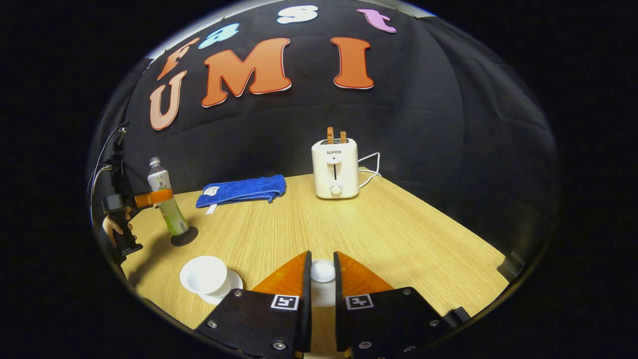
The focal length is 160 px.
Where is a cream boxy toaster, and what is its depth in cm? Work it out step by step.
Location: (335, 156)
Edges: (313, 169), (358, 165)
Apparent size = √((358 - 313)² + (169 - 165)²) = 45 px
Actual size ≈ 12.6 cm
Distance = focal length × actual size / apparent size = 160 × 12.6 / 45 = 44.8 cm
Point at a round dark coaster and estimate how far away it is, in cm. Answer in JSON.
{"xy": [191, 232], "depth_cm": 31.9}
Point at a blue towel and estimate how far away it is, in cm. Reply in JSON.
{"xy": [264, 187], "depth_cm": 55.2}
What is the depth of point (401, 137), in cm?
61.4
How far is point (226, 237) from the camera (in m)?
0.31
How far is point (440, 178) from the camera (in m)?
0.52
